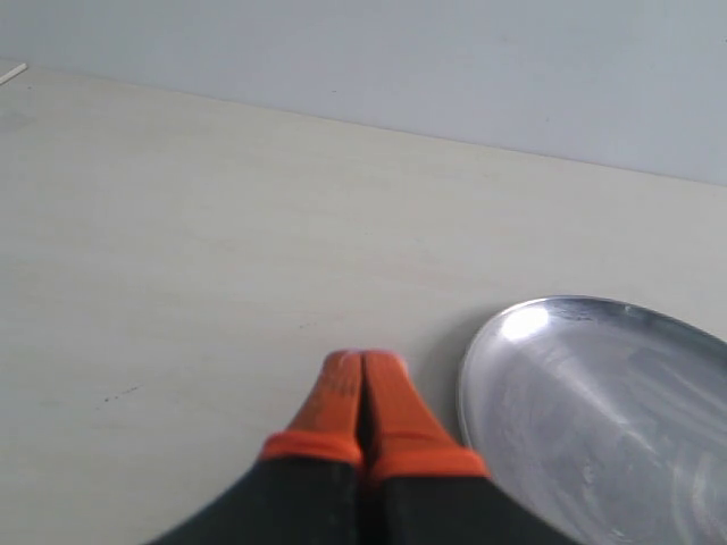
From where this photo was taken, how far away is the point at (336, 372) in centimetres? 10 centimeters.
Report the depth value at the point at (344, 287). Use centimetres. 42 centimeters.
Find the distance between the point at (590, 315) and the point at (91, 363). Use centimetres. 35 centimeters.
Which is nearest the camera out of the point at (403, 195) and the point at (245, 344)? The point at (245, 344).
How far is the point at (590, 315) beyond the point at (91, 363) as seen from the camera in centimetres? 10 centimeters.
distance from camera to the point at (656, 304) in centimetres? 47 centimeters.
